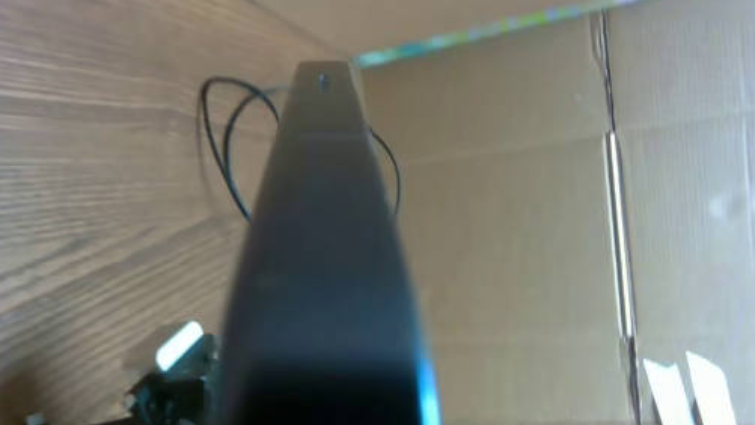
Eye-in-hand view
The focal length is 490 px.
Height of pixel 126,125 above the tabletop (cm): 0
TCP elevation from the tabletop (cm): 25
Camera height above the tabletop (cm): 29
